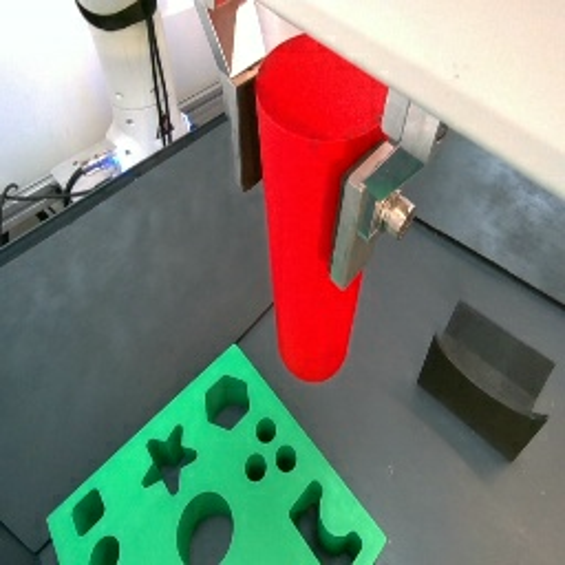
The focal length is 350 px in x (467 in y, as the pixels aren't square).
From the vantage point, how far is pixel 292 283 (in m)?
0.176

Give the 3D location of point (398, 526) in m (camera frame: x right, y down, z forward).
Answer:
(0.130, 0.192, 0.363)

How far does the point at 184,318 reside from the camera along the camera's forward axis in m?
0.452

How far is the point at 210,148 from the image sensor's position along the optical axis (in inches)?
19.14

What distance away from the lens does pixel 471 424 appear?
0.413 m

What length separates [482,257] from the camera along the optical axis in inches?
22.03

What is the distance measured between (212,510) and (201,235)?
0.257 metres

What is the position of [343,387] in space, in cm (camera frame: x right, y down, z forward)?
(8.8, 10.1, 45.3)

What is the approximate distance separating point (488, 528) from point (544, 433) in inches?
4.89

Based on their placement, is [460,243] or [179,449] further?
[460,243]

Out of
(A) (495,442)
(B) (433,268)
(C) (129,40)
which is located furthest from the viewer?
(B) (433,268)

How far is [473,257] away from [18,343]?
64.1 cm

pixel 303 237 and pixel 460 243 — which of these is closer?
pixel 303 237

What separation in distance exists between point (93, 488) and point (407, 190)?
22.91 inches

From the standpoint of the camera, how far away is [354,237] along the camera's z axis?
136mm

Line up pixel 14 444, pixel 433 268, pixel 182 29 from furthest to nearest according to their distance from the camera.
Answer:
pixel 182 29, pixel 433 268, pixel 14 444

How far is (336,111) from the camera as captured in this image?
5.25 inches

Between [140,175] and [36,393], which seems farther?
[140,175]

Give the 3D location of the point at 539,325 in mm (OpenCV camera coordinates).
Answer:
(380, 44, 493)

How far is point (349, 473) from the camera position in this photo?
1.292 feet

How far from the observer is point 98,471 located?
0.353 meters

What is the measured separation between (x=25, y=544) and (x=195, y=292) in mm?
267

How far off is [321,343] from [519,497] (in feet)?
1.083
